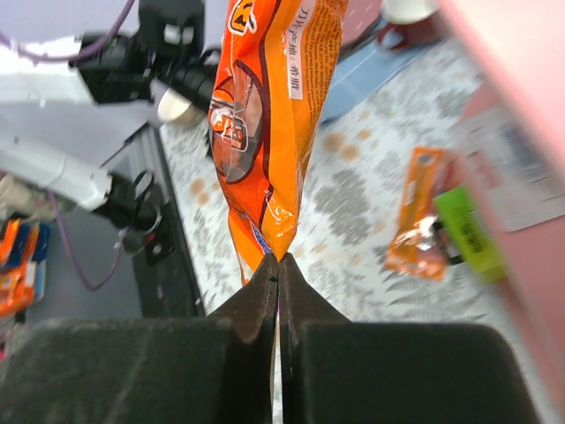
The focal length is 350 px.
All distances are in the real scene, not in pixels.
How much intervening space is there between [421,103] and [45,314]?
3.084 ft

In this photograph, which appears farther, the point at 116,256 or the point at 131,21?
the point at 116,256

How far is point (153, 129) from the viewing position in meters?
0.899

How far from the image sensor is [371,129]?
57.2 cm

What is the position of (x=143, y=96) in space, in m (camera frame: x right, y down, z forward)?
(-0.175, -0.150, 0.434)

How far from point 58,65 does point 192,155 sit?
0.390 m

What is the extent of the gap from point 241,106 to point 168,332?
10.7 centimetres

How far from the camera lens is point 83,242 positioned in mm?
862

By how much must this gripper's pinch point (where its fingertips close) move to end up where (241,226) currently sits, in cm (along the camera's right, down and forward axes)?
(-1.7, -1.4, 0.7)

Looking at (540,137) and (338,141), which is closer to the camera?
(540,137)

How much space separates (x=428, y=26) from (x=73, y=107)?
2.529ft

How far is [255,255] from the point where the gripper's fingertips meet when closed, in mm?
11

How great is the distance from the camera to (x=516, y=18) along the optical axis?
0.407ft

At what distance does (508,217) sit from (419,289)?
21.8cm

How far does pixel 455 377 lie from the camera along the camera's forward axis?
0.030 m

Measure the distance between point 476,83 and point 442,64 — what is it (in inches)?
2.67

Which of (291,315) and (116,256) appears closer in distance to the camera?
(291,315)

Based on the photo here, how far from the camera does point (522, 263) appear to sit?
0.236 metres

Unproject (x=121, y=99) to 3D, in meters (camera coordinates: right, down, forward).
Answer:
(-0.201, -0.145, 0.430)

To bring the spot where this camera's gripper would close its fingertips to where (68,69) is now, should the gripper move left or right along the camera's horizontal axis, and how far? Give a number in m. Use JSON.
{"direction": "left", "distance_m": 0.242}

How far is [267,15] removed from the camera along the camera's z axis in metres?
0.111

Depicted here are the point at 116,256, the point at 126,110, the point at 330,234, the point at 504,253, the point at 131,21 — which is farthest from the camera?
the point at 126,110

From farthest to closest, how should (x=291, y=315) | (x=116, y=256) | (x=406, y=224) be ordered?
(x=116, y=256)
(x=406, y=224)
(x=291, y=315)

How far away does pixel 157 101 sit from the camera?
871mm

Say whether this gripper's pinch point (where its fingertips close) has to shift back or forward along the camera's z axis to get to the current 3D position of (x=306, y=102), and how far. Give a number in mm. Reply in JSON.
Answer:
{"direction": "back", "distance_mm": 28}

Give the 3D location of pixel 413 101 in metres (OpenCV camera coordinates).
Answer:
(0.210, -0.184, 0.553)

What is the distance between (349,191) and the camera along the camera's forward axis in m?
0.550
